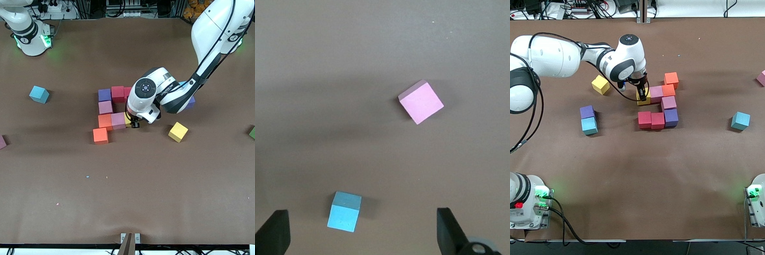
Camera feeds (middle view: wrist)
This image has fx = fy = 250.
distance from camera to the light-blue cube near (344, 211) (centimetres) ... 55.3
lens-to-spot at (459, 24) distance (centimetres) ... 49.3
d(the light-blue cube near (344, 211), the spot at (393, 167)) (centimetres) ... 14.4
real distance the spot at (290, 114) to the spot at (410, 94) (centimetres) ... 27.0
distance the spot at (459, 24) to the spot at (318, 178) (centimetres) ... 45.5
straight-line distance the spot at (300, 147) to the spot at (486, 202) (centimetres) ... 45.8
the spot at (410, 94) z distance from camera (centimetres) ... 47.5
